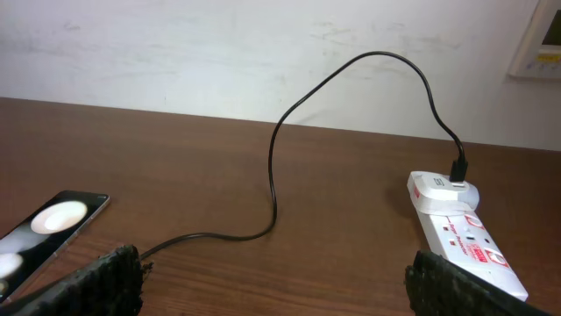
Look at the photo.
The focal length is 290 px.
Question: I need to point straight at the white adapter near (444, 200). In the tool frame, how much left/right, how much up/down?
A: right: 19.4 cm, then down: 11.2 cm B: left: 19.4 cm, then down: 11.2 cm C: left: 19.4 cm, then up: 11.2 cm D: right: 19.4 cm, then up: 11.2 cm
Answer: A

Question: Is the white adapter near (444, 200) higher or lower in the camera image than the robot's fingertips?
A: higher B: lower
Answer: A

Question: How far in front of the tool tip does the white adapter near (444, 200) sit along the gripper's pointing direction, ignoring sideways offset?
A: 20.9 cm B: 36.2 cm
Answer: A

